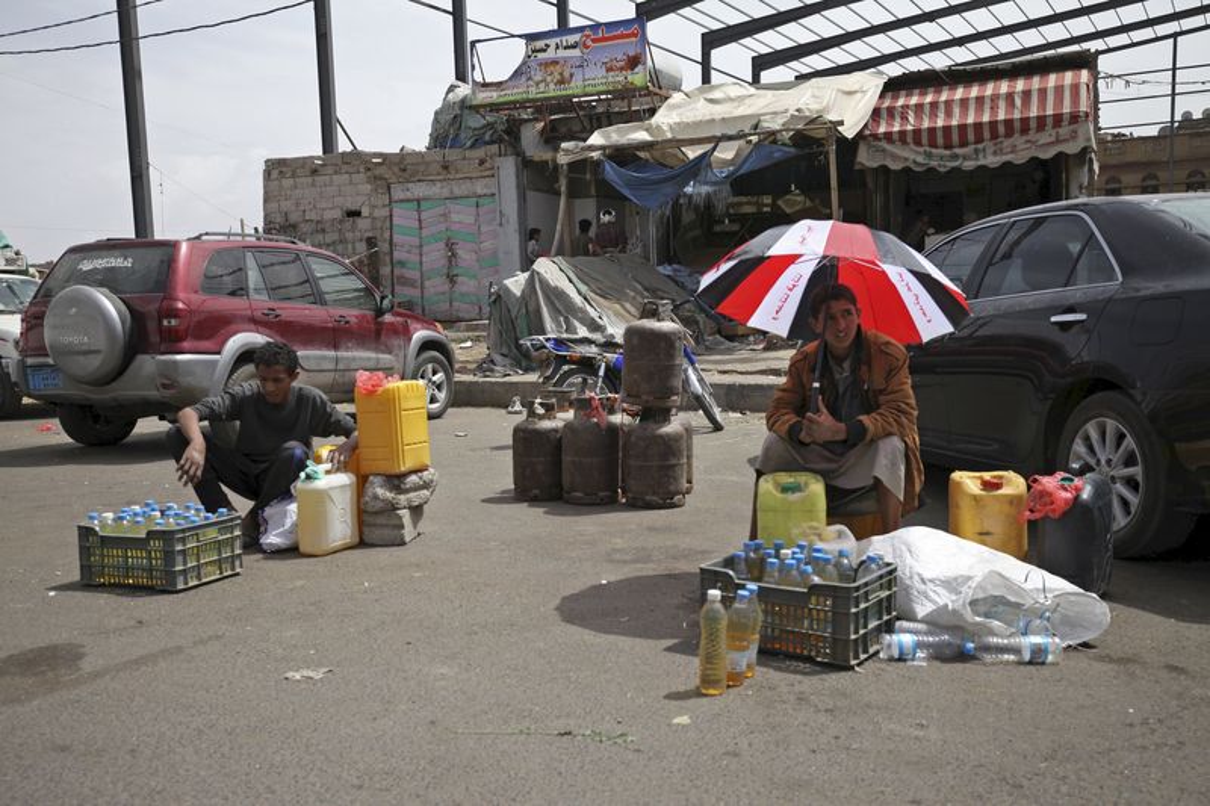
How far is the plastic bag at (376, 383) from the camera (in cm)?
613.7
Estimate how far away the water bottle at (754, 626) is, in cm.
387.5
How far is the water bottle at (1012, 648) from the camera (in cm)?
403.5
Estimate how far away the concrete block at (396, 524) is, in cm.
623.4
